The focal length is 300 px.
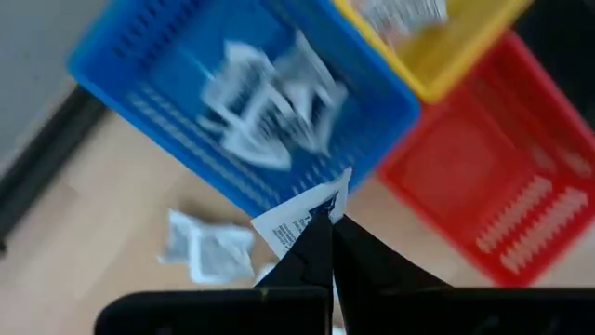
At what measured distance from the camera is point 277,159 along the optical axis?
195 mm

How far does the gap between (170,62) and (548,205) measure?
0.970 feet

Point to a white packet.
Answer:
(299, 221)

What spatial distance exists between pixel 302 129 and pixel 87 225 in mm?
168

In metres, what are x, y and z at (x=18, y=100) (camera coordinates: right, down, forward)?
(-0.179, -0.045, 0.189)

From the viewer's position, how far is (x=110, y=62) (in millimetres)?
155

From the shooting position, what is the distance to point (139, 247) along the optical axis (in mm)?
223

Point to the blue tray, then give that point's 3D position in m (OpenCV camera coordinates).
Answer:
[186,84], at (-0.075, -0.057, 0.198)

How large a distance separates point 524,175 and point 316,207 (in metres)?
0.23

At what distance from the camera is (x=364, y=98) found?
20.6cm

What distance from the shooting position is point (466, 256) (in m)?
0.20

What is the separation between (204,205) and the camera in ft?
0.73

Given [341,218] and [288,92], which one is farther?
[288,92]

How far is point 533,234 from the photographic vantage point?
227 mm

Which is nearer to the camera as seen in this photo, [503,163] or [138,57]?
[138,57]

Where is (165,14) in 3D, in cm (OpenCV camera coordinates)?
(-7.5, -8.6, 16.5)

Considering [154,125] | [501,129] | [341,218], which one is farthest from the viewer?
[501,129]

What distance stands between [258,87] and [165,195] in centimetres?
10.3

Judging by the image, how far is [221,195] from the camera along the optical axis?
222 mm
